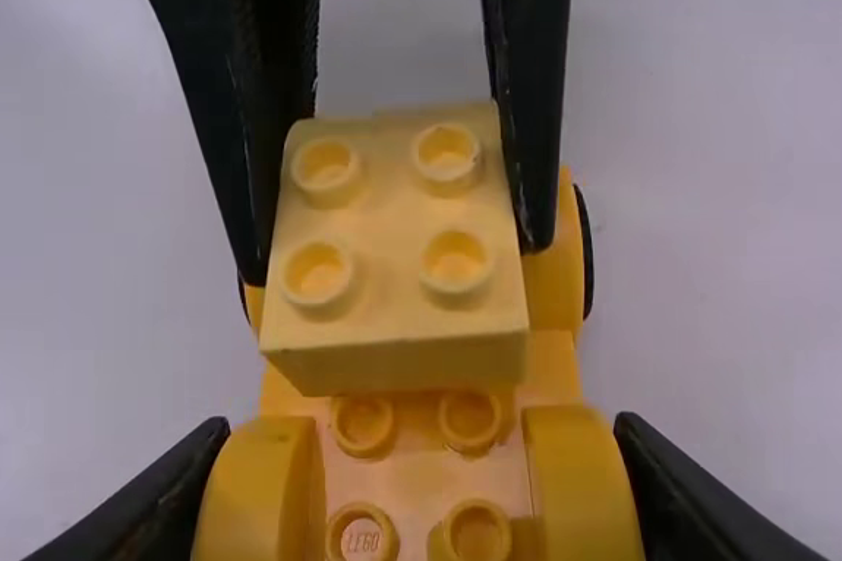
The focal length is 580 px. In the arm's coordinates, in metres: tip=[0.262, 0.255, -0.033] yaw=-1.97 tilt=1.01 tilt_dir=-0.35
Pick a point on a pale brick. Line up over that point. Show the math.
Pale brick: at (397, 255)
Spot straight below the gripper: (424, 450)
Gap right in the image ≈ -0.001 m
Gap up in the image ≈ 0.017 m
Image right, in the arm's axes = (cos(yaw), sin(yaw)) = (cos(-1.97), sin(-1.97)) = (-0.389, -0.921)
Image up, in the arm's axes = (-sin(yaw), cos(yaw)) = (0.921, -0.389)
Move = gap right * image right + gap up * image up = -0.001 * (-0.389, -0.921) + 0.017 * (0.921, -0.389) = (0.016, -0.006) m
New position = tip + move = (0.262, 0.255) + (0.016, -0.006) = (0.278, 0.249) m
Distance to move = sqrt(0.016^2 + (-0.006)^2) = 0.017 m
Lined up before moving (within 0.02 m)? 0.017 < 0.02, so yes
